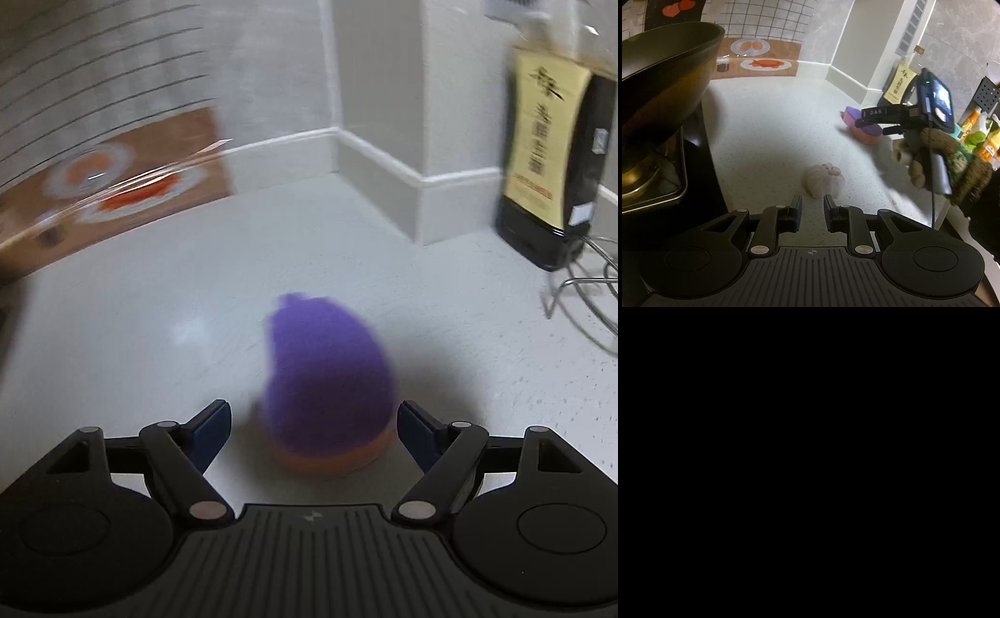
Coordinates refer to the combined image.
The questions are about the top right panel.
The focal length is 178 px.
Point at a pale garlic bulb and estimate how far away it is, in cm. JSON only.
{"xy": [825, 181], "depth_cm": 22.7}
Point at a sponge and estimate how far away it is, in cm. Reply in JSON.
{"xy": [870, 139], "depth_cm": 36.4}
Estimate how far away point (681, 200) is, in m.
0.17
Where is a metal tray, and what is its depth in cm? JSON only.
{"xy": [669, 189], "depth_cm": 16.4}
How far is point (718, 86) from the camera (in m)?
0.38
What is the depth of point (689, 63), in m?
0.09
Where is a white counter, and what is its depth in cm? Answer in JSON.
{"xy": [768, 132], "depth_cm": 31.0}
